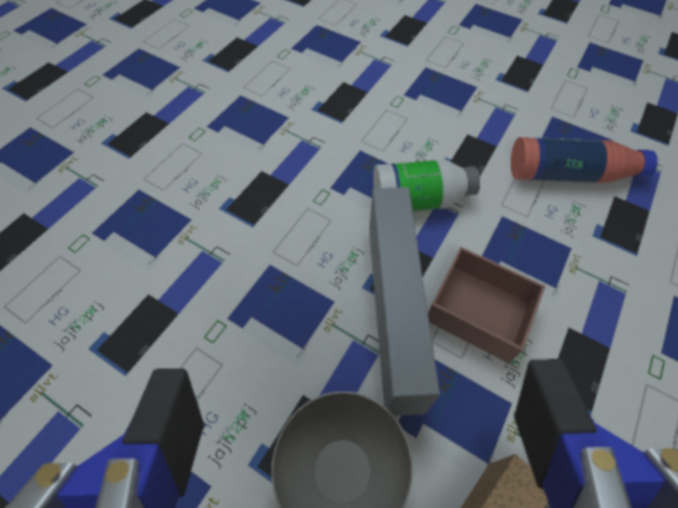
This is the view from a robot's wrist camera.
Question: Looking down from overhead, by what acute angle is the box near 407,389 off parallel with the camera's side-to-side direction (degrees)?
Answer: 88 degrees

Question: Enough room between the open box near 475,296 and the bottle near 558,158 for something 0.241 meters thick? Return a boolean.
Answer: false

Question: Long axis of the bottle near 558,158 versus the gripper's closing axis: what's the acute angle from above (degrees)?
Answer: 3 degrees

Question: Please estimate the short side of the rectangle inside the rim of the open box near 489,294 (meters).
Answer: 0.062 meters

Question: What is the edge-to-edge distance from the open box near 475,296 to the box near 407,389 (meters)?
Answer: 0.011 meters

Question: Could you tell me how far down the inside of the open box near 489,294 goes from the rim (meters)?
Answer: 0.035 meters

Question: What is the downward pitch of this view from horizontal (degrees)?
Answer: 61 degrees

